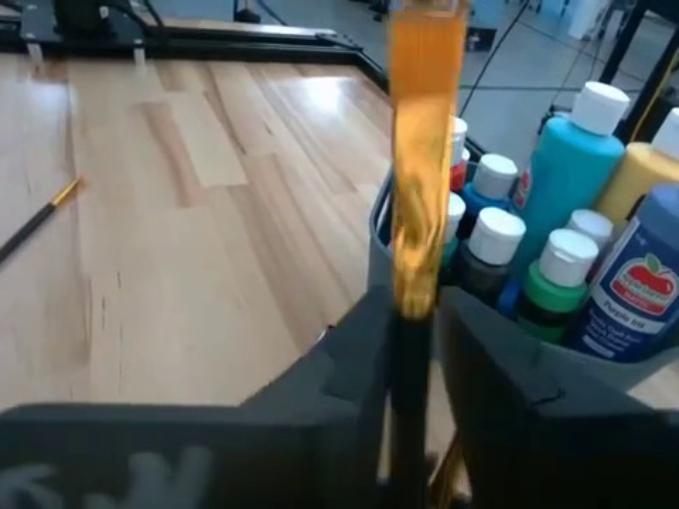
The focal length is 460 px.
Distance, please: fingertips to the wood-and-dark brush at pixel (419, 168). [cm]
My estimate: 4.3cm.
